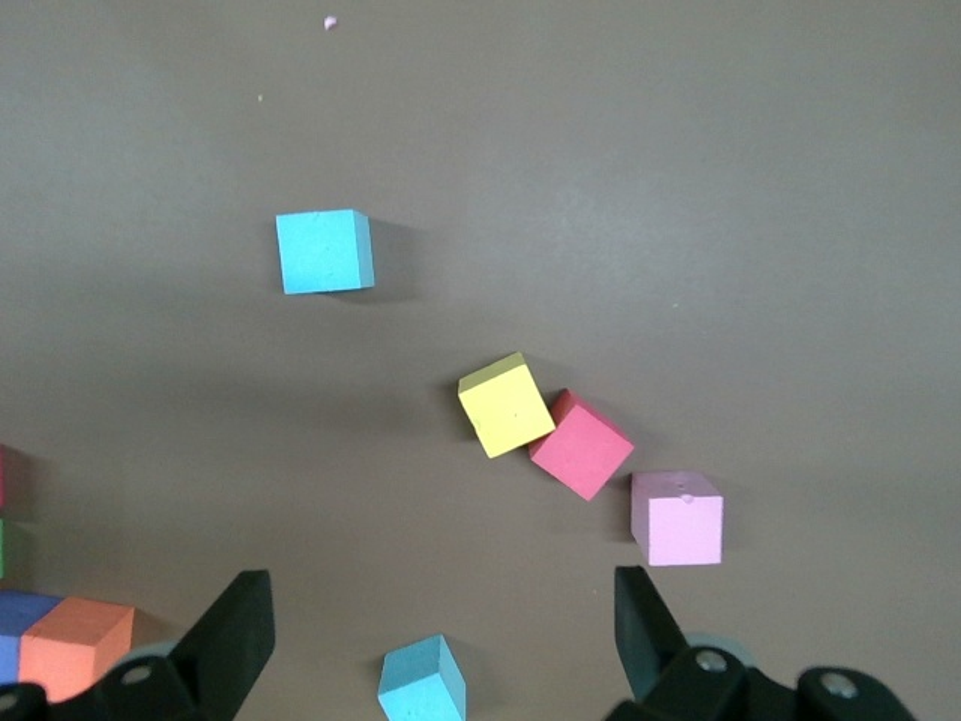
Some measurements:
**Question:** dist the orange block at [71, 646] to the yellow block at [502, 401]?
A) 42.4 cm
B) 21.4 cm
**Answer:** A)

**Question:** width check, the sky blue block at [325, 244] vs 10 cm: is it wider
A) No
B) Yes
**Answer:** A)

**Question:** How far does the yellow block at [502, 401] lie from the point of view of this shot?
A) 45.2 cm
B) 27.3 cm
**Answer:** A)

